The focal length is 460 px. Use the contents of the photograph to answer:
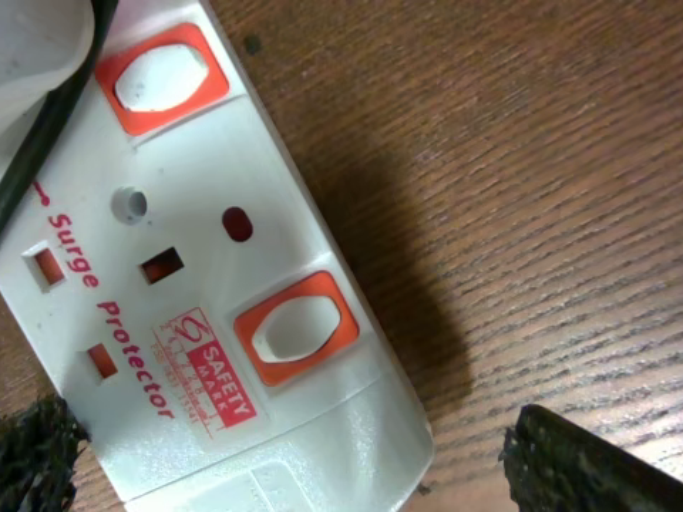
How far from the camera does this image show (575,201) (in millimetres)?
109

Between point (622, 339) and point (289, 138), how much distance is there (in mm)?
91

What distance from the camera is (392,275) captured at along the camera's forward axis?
0.11 m

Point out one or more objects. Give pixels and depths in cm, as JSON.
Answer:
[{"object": "socket", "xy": [201, 256], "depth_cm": 8.6}, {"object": "red switch", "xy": [293, 327], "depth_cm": 8.9}]

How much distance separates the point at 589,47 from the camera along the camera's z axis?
0.10 m

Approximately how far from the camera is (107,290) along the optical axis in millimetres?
87

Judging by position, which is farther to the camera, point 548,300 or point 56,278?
point 548,300

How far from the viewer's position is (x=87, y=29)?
0.227ft

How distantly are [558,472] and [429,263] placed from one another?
0.05 meters

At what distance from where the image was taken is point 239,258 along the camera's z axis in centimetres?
8.6

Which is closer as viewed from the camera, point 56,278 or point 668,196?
point 56,278

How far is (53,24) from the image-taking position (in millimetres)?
64

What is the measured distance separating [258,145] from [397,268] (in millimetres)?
45

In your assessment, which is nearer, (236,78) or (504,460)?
(236,78)

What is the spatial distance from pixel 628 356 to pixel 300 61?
10.3cm

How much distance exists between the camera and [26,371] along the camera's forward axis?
0.12 m

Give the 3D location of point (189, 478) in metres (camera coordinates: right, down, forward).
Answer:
(-0.031, 0.045, 0.091)

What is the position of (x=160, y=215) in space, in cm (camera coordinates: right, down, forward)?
(-3.5, -0.8, 8.5)
